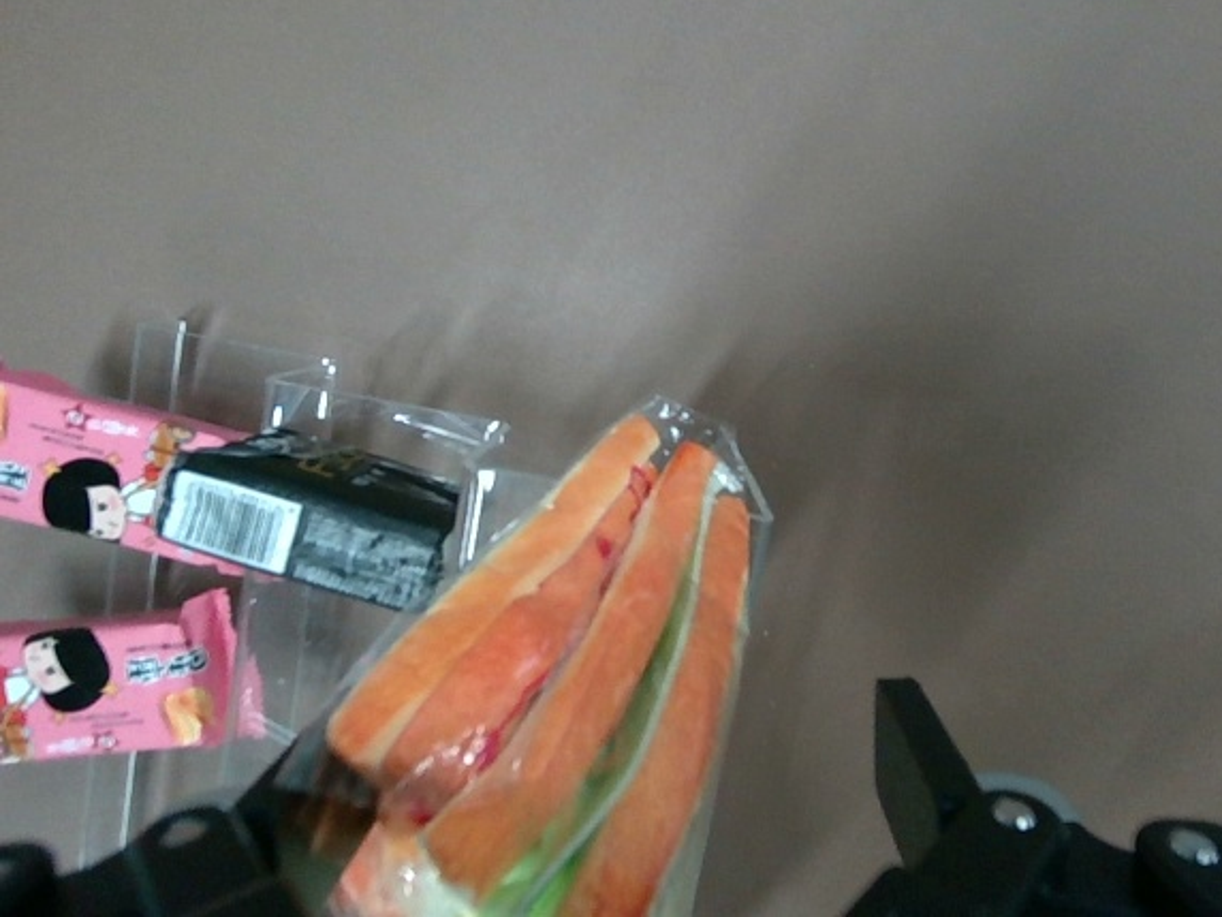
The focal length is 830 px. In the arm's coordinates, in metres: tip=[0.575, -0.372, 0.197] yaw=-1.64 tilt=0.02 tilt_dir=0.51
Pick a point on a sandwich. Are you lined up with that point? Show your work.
Sandwich: at (580, 682)
Going straight down, the gripper lands at: (641, 687)
Offset right in the picture ≈ -0.007 m
Offset up in the picture ≈ 0.012 m
Picture right, in the arm's axes = (cos(yaw), sin(yaw)) = (cos(-1.64), sin(-1.64)) = (-0.069, -0.998)
Picture up, in the arm's axes = (-sin(yaw), cos(yaw)) = (0.998, -0.069)
Move = offset right × picture right + offset up × picture up = -0.007 × (-0.069, -0.998) + 0.012 × (0.998, -0.069) = (0.012, 0.006) m
Goal = tip + move = (0.575, -0.372) + (0.012, 0.006) = (0.587, -0.366) m
Length of the move = √(0.012² + 0.006²) = 0.013 m
Lined up (within 0.02 m)? 0.013 < 0.02, so yes
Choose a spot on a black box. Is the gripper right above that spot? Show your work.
Black box: at (312, 509)
Going straight down, the gripper lands at: (641, 687)
Offset right in the picture ≈ -0.090 m
Offset up in the picture ≈ 0.021 m
Picture right, in the arm's axes = (cos(yaw), sin(yaw)) = (cos(-1.64), sin(-1.64)) = (-0.069, -0.998)
Picture up, in the arm's axes = (-sin(yaw), cos(yaw)) = (0.998, -0.069)
Move = offset right × picture right + offset up × picture up = -0.090 × (-0.069, -0.998) + 0.021 × (0.998, -0.069) = (0.027, 0.088) m
Goal = tip + move = (0.575, -0.372) + (0.027, 0.088) = (0.602, -0.284) m
Length of the move = √(0.027² + 0.088²) = 0.092 m
Lined up (within 0.02 m)? 0.092 ≥ 0.02, so no
